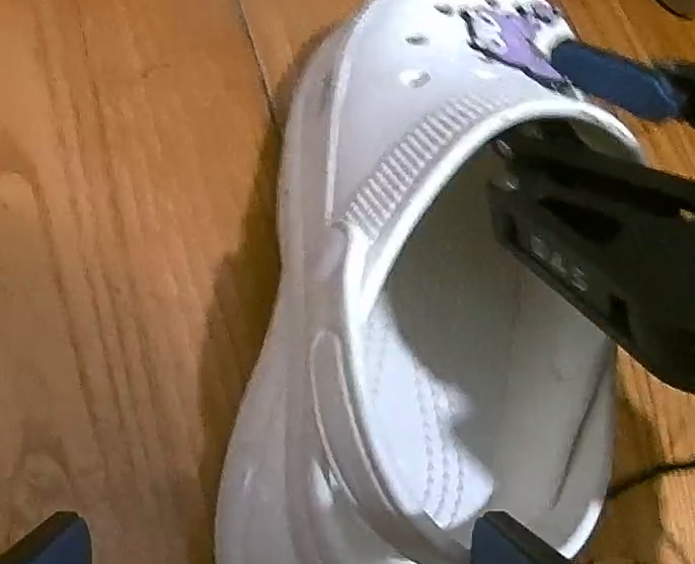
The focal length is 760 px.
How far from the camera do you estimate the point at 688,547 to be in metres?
0.314

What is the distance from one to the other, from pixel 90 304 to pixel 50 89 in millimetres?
84

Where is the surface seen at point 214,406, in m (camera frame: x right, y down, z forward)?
(-0.043, 0.040, 0.239)

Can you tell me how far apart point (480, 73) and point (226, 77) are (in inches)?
4.10

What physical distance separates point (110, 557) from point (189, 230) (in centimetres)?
11.3

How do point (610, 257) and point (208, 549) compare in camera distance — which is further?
point (208, 549)

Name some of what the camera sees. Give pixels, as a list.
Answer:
- white clog (370, 332)

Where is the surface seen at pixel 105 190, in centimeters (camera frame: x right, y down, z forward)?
(-8.2, -3.2, 24.9)

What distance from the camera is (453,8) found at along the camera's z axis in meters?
0.264

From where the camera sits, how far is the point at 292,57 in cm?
31.0

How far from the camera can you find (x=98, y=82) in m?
0.264

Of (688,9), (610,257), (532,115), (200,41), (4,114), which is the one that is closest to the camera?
(610,257)

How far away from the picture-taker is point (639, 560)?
29.7 cm

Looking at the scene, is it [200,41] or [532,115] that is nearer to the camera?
[532,115]

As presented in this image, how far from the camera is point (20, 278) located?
0.224 metres

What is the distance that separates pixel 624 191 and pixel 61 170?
0.585ft

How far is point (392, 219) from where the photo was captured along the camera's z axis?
0.193m

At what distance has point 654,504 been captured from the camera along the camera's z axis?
1.026 ft
